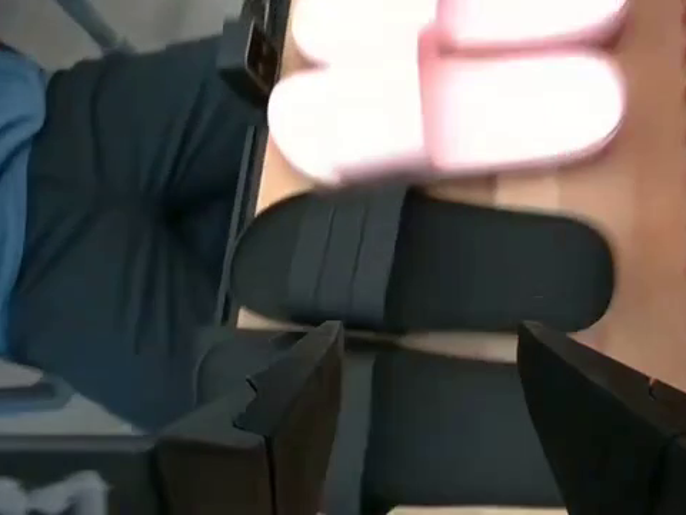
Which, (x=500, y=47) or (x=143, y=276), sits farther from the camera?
(x=143, y=276)

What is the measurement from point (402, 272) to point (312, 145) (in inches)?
4.57

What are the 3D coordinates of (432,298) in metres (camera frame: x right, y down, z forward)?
(0.057, 0.026, 0.290)

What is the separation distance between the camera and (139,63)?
0.660 metres

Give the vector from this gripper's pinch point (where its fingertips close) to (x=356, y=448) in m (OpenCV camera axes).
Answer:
(-0.013, 0.085, 0.147)

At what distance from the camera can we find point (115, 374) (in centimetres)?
58.3

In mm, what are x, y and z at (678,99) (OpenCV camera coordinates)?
(234, -111, 303)

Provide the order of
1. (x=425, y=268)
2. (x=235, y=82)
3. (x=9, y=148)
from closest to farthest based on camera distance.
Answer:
(x=425, y=268)
(x=235, y=82)
(x=9, y=148)

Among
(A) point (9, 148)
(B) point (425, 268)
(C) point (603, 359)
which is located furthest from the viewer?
(A) point (9, 148)

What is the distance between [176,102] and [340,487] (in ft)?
1.784

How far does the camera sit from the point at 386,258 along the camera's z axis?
0.892 ft

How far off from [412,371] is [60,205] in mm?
533

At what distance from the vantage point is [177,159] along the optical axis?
635mm

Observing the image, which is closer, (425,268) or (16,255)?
(425,268)

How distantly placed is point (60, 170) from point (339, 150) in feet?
1.505

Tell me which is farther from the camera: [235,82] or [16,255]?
[16,255]

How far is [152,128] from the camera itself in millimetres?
632

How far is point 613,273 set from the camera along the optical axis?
27.6 cm

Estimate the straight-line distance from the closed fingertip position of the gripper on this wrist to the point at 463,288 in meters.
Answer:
0.191

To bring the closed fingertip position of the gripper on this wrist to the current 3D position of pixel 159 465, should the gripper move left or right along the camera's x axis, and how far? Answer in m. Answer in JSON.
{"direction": "left", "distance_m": 0.034}

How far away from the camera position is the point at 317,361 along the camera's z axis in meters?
0.081

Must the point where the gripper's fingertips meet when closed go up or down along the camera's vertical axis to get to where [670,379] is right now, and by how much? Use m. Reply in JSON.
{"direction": "down", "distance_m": 0.057}

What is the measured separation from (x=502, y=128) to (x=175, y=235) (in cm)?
48.2

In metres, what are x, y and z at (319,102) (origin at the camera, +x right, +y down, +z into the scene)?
(-0.016, -0.110, 0.332)

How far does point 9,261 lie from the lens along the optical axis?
0.593 meters

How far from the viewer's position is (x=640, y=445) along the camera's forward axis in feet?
0.194

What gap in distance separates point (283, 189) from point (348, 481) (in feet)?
0.700
